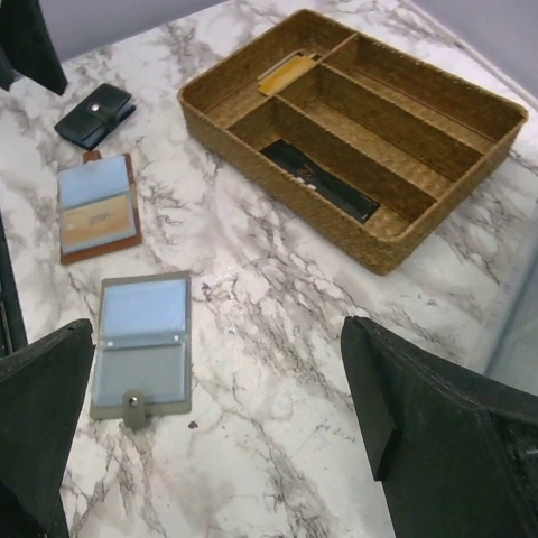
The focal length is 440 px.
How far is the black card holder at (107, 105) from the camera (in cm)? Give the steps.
Actual size ≈ 11.0 cm
Edges: (69, 141), (124, 91)
Size in pixels = √((124 - 69)² + (141 - 91)²) = 74 px
Depth = focal length · actual size / size in pixels = 440 · 11.0 / 74 = 65.4 cm
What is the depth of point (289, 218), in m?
0.536
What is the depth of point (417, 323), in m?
0.453
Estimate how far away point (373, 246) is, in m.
0.449
